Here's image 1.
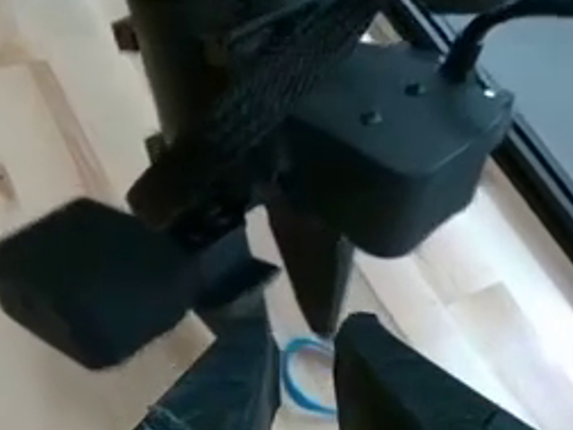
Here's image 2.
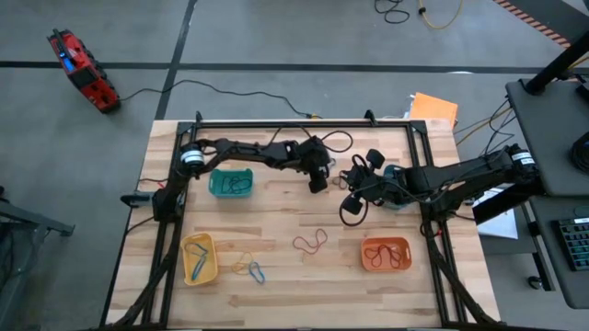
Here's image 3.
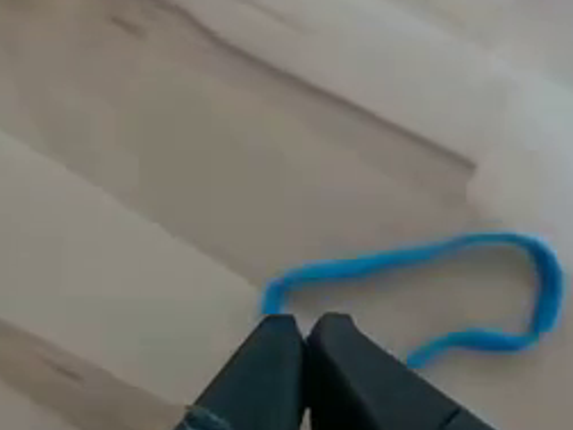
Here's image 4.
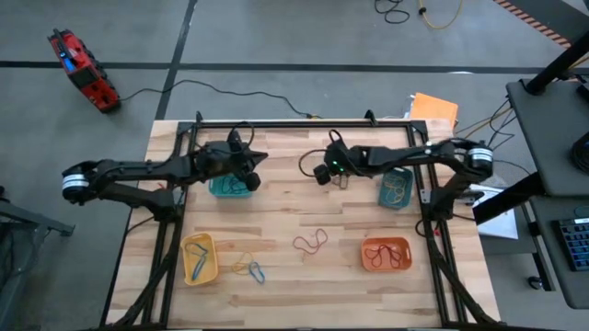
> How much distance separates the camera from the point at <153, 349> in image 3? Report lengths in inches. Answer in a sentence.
It's about 7.3 inches away.
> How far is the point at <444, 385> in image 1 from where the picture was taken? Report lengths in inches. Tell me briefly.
Somewhere near 3.2 inches.
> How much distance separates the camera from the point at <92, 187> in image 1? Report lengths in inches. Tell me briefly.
About 13.8 inches from the camera.
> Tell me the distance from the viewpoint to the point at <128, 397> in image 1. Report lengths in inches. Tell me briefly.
About 11.9 inches from the camera.
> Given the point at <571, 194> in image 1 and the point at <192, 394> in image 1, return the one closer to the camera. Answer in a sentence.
I'd say the point at <192, 394> in image 1.
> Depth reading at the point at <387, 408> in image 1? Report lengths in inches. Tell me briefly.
Around 3.2 inches.
